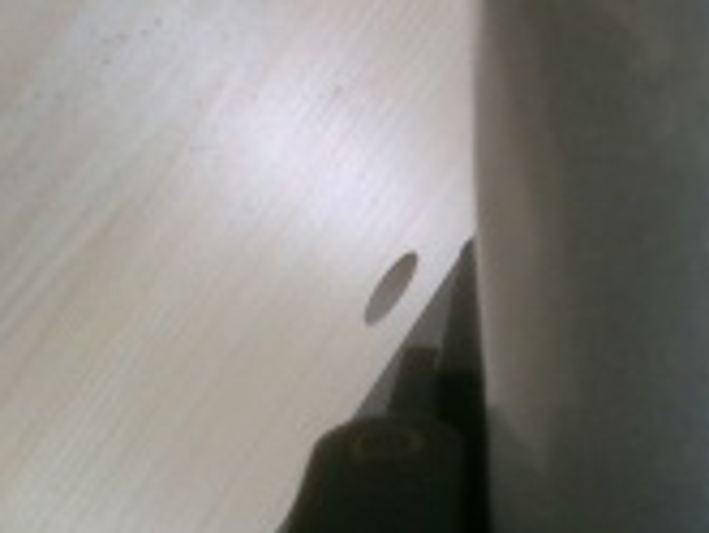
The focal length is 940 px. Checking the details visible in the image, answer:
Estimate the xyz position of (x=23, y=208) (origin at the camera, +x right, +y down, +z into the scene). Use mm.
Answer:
(-86, -16, 273)

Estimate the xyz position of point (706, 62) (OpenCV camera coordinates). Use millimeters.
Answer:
(22, -13, 55)

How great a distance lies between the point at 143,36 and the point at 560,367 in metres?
0.230

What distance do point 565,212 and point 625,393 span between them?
0.042ft

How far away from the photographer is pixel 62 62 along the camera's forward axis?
0.254 m

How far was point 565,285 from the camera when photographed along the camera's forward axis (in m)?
0.062

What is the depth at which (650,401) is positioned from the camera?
60mm

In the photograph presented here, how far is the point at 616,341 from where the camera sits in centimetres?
6.0

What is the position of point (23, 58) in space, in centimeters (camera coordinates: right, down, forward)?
(-7.8, -5.0, 24.3)

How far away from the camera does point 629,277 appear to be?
0.194ft

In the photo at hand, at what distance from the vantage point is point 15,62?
0.796 feet

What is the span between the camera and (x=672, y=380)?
0.194 ft

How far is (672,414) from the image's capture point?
0.060m

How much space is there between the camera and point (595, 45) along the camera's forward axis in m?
0.057
